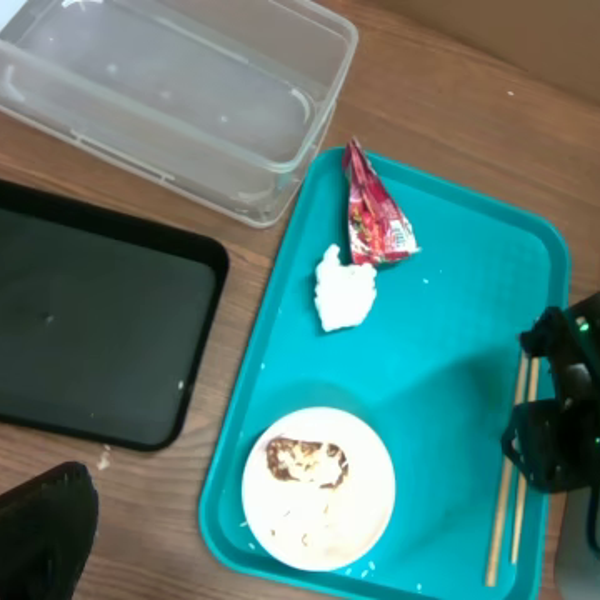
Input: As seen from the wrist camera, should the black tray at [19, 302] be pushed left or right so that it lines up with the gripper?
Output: Right.
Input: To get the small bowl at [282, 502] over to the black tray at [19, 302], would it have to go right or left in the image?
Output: Left.
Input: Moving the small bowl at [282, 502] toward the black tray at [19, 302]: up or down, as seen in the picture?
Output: Up.
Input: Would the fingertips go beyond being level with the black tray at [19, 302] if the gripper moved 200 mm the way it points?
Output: No.
